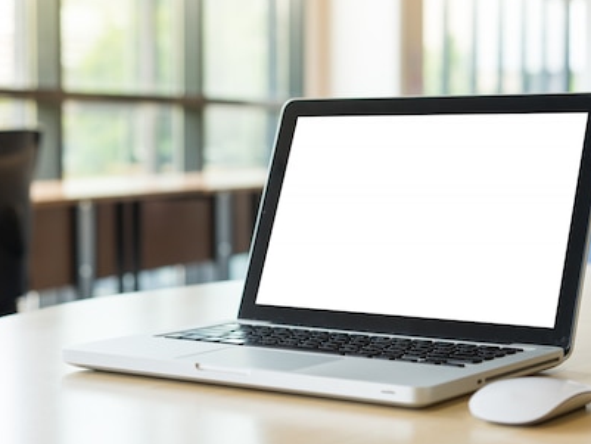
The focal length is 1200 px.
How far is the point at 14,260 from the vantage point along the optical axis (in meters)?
3.29

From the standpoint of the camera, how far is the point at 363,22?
23.8ft

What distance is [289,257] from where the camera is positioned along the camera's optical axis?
3.94ft

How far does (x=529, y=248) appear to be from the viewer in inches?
42.5

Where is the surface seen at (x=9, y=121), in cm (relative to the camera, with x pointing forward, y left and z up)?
(537, 129, 45)

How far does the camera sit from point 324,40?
7.46 meters

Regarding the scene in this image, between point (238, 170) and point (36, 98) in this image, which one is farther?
point (238, 170)

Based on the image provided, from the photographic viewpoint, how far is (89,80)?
229 inches

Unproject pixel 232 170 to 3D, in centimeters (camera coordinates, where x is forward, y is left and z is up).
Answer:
(703, 37, 30)

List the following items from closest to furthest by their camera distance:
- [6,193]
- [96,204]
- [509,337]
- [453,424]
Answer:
[453,424]
[509,337]
[6,193]
[96,204]

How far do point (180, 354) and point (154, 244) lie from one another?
4281mm

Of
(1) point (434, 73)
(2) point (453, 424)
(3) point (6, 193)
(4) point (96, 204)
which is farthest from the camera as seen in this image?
(1) point (434, 73)

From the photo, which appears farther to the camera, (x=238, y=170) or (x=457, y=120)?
(x=238, y=170)

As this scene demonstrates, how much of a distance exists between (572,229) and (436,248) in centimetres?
13

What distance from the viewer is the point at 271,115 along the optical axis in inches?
291

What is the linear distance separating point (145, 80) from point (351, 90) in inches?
60.2

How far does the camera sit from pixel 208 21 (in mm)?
6848

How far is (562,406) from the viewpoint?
853 mm

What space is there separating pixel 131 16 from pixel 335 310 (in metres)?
5.26

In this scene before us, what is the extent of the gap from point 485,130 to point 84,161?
482 cm

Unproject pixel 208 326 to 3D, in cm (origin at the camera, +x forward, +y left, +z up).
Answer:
(118, 9, -10)

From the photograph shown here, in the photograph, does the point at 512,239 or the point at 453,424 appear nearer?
the point at 453,424

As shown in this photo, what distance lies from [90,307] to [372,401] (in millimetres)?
622
